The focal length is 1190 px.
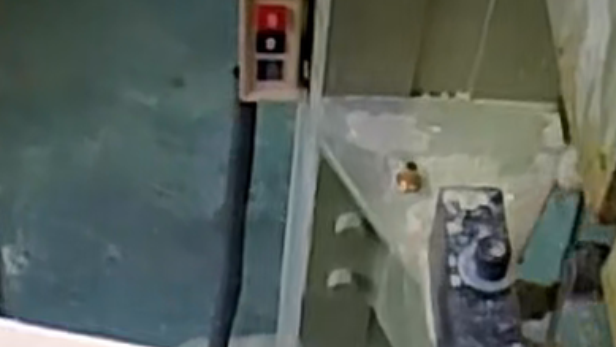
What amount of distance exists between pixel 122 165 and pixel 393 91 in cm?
123.8

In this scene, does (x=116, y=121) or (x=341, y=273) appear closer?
(x=341, y=273)

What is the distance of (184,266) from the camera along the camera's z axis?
171.1 centimetres

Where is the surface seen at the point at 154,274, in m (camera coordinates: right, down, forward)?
(-0.220, 0.145, 1.709)

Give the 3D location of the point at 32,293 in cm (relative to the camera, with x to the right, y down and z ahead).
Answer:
(-38.9, 17.0, 168.1)

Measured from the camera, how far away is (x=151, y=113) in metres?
1.995

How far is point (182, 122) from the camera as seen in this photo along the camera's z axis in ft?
6.501

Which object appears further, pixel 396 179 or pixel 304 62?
pixel 304 62

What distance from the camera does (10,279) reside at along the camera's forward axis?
5.540 feet

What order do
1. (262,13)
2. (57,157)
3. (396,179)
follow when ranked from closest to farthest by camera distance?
(396,179)
(262,13)
(57,157)

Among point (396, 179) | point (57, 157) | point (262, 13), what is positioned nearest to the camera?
point (396, 179)

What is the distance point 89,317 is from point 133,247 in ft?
0.426

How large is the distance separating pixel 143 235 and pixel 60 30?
1.571 ft

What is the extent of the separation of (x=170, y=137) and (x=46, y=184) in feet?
0.871

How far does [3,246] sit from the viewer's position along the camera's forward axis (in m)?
1.715

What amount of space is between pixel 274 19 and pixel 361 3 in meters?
0.114

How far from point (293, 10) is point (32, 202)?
1033 mm

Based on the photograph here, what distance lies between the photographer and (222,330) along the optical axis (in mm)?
1187

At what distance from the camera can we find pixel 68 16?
6.704 ft

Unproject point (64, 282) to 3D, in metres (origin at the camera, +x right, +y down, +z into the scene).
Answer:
(-0.346, 0.155, 1.691)

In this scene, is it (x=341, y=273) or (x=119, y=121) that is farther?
(x=119, y=121)

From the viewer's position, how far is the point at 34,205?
1764 mm

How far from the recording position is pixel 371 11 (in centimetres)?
73.9
